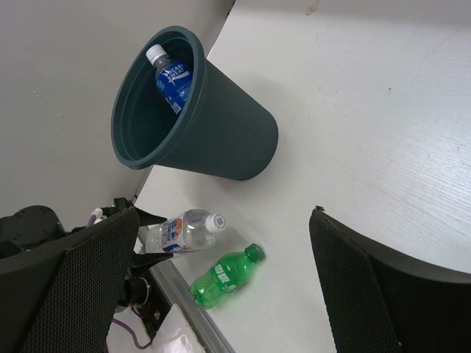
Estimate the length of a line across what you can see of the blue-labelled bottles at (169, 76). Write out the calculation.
Physical size ≈ 6.1 cm
Edge pixels: (156, 86), (187, 65)
Size in the image = √((187 - 156)² + (86 - 65)²) = 37 px
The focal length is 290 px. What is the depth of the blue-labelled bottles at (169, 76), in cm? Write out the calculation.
Distance from the camera = focal length × physical size / size in the image = 290 × 6.1 / 37 = 47.8 cm
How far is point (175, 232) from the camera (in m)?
0.49
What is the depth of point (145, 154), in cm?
50.3
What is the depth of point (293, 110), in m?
0.57
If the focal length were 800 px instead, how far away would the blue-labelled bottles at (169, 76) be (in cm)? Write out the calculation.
Distance from the camera = focal length × physical size / size in the image = 800 × 6.1 / 37 = 131.9 cm
